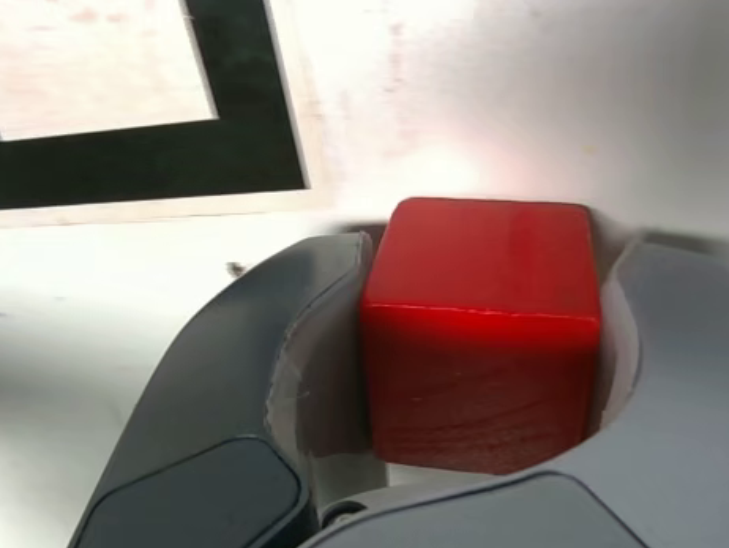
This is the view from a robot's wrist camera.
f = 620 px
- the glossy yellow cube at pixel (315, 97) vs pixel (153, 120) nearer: not in this picture
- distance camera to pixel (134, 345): 18.6 centimeters
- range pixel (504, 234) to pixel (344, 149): 4.1 centimeters
